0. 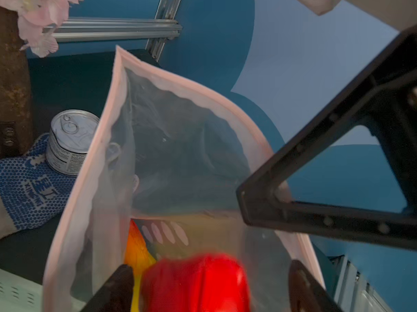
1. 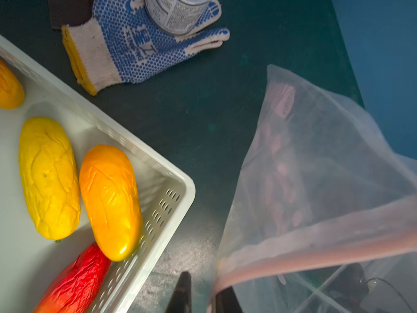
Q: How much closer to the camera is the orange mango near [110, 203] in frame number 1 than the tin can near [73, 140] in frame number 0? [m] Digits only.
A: 0.099
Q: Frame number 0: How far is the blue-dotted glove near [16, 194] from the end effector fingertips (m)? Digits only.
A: 0.319
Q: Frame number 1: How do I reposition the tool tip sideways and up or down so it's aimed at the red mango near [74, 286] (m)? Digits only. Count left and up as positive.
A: [0.128, -0.112]
